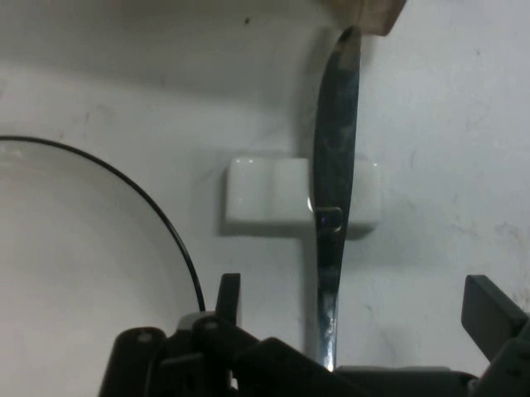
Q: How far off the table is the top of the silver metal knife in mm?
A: 22
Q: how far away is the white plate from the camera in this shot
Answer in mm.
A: 237
